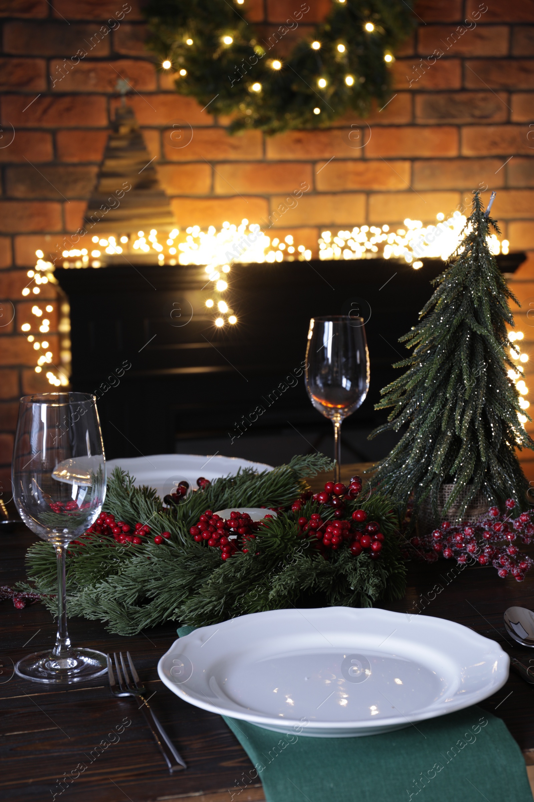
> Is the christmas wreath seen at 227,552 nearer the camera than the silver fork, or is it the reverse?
The silver fork is closer.
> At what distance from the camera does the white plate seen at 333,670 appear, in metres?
Roughly 0.905 m.
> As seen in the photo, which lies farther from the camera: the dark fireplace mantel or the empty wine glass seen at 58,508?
The more distant is the dark fireplace mantel.
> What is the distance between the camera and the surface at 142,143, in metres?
About 2.635 m.
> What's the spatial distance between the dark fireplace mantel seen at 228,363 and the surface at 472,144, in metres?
Approximately 0.910 m.
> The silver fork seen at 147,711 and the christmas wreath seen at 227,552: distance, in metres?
Roughly 0.190 m in a straight line.
